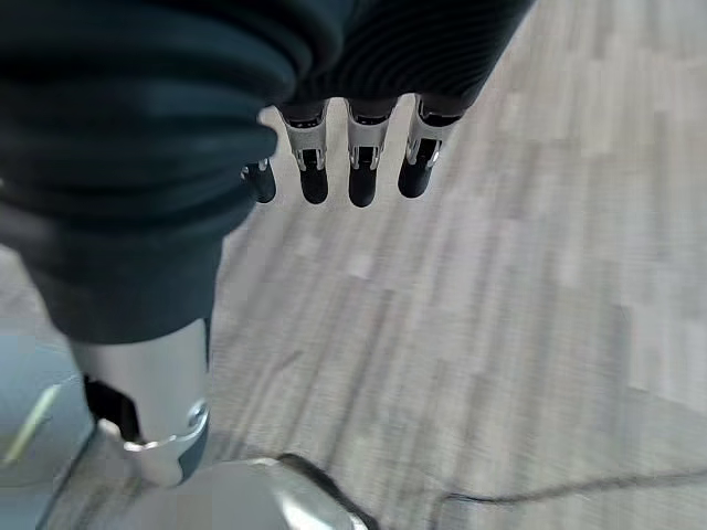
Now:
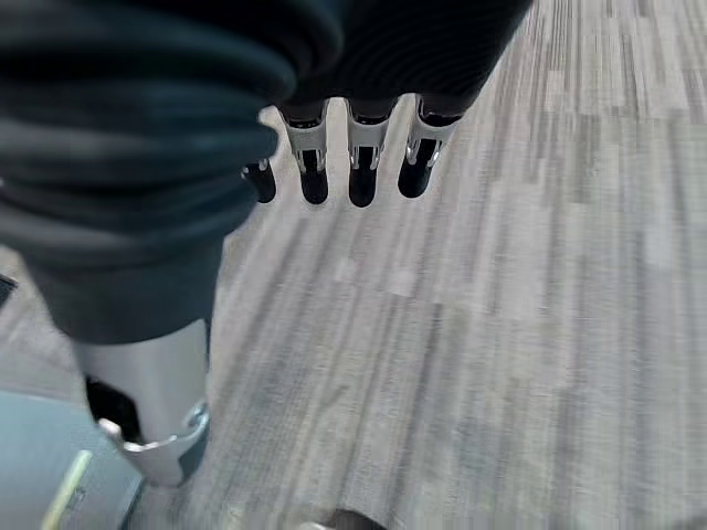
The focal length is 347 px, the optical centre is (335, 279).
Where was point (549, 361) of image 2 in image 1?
[470, 348]
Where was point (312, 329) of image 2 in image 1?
[274, 297]
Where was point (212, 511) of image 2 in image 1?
hidden
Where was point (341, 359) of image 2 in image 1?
[299, 328]
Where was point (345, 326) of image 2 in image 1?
[306, 298]
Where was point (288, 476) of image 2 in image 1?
[241, 425]
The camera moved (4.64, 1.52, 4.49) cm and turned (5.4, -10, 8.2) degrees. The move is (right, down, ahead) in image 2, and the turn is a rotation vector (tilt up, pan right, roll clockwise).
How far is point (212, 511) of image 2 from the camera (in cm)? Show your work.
Same point in image 1: hidden, so can't triangulate
Estimated depth ≈ 44.5 cm
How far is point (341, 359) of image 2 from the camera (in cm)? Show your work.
Same point in image 1: (299, 328)
Lens distortion: small
Corrected for the turn = (299, 328) rotated by (-5.4, 10, -8.2) degrees = (369, 362)
Parallax in x = 369 - 341 = 28 px
Pixels from centre = 369 - 335 = 34 px
Depth = (focal length · move right - pixels from centre · move ahead) / parallax = (347 · 4.64 - 34 · 4.49) / 28 = (1610.08 - 152.66) / 28 = 1457.42 / 28 = 52.1 cm
